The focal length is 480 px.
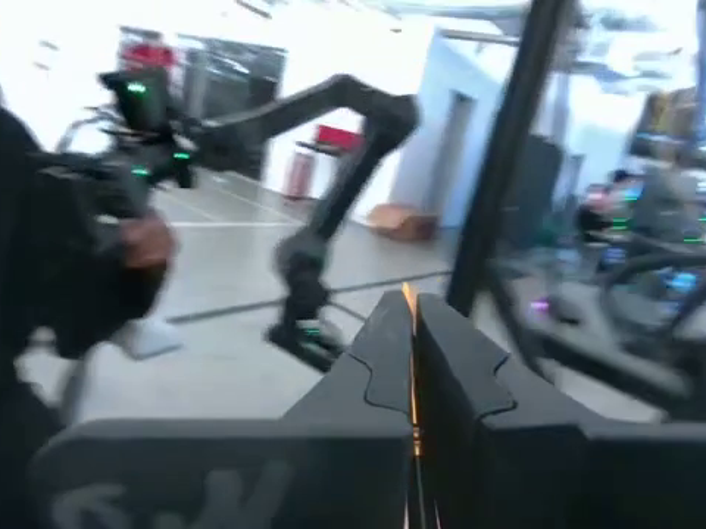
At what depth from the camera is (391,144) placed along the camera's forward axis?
2.048 ft

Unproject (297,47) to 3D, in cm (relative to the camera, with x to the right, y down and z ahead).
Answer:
(-61.9, -245.2, 539.3)

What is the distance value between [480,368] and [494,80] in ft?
19.27

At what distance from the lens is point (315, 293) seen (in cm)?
68.8

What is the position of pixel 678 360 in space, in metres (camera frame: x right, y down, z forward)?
(0.586, 0.173, 0.821)

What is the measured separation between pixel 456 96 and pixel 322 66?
5.083ft

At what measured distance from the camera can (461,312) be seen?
0.54 metres

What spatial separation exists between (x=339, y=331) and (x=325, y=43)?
5261 millimetres

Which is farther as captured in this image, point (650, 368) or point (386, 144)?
point (650, 368)

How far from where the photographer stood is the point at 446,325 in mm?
87

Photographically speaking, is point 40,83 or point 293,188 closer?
point 40,83

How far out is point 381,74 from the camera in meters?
5.27

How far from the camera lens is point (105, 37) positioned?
228.7 cm

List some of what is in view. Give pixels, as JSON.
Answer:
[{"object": "thin orange paintbrush", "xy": [409, 294]}]

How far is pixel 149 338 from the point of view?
2.443 ft

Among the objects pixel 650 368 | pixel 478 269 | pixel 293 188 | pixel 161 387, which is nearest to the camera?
pixel 478 269

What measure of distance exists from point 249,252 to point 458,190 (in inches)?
109.77

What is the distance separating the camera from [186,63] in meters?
5.52
